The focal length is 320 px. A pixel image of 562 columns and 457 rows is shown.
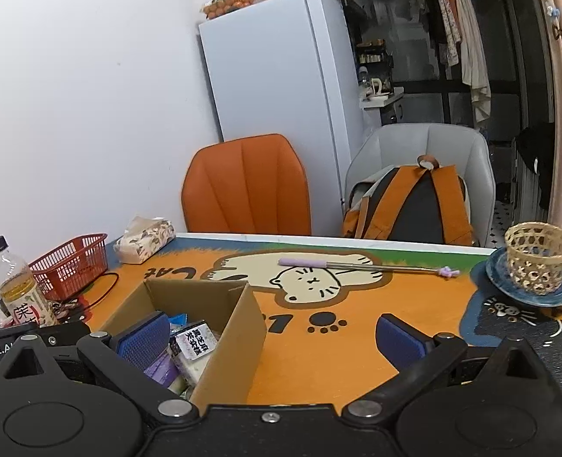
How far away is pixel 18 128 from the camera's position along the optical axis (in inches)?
24.16

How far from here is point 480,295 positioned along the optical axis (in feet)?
1.321

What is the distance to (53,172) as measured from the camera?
730mm

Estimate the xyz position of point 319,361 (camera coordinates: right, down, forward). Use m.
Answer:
(0.047, 0.159, 0.364)

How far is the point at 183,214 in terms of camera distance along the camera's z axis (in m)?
1.203

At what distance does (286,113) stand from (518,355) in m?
1.215

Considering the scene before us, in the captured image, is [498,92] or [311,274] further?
[498,92]

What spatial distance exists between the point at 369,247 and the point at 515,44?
3.058 metres

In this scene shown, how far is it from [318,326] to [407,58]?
125.93 inches

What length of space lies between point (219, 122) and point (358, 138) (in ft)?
2.014

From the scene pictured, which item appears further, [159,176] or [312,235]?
[312,235]

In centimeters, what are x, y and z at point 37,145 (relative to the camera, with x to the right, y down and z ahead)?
(-65.9, -23.1, 67.6)

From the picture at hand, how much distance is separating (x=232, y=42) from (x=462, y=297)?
1195 millimetres

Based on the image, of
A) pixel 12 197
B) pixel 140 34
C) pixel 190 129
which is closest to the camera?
pixel 12 197

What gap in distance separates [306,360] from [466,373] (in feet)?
1.040

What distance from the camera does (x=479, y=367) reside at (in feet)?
0.243

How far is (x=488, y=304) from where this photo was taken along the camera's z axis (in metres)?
0.379

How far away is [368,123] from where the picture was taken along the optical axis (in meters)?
1.665

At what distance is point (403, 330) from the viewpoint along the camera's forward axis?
0.105 m

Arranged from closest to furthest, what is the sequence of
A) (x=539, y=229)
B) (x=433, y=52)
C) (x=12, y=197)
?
1. (x=539, y=229)
2. (x=12, y=197)
3. (x=433, y=52)

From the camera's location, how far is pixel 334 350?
0.376 m

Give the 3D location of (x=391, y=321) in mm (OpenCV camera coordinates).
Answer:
(42, 35, 113)

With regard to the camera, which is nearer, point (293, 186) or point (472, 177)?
point (472, 177)
